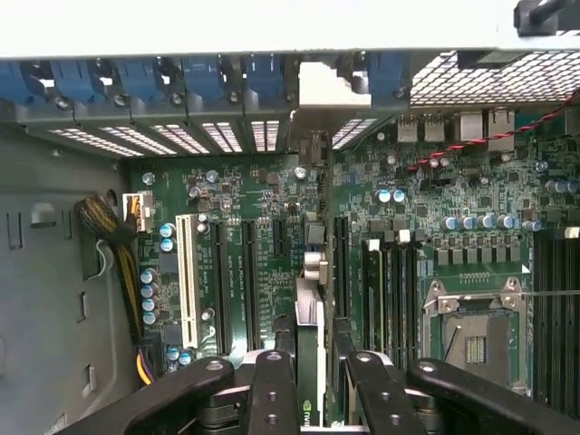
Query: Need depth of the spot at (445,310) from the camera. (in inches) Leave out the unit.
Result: 9.6
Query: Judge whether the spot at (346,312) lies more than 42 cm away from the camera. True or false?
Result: false
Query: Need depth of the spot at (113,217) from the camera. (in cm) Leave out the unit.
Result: 17.3
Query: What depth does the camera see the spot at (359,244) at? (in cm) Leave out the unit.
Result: 24.5
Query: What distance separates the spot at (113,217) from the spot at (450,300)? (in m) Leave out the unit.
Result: 0.219
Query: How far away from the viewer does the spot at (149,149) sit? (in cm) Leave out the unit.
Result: 20.0
